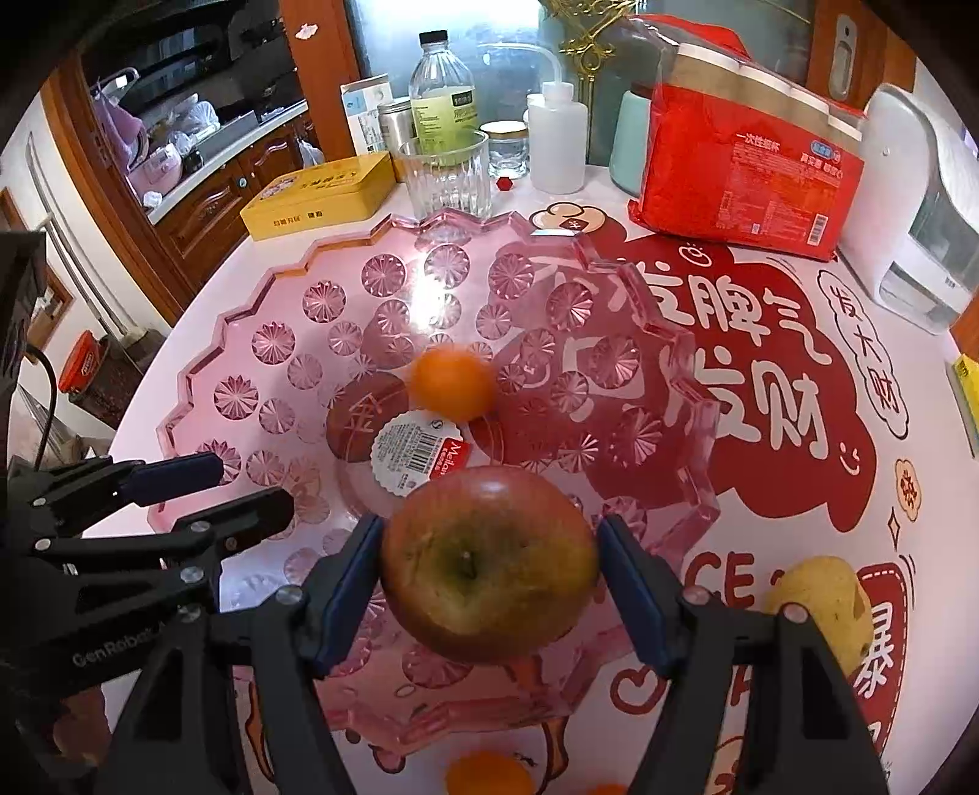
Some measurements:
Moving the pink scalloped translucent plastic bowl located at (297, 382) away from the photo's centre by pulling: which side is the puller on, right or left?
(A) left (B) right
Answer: A
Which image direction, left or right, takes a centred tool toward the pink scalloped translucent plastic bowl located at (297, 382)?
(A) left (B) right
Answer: A
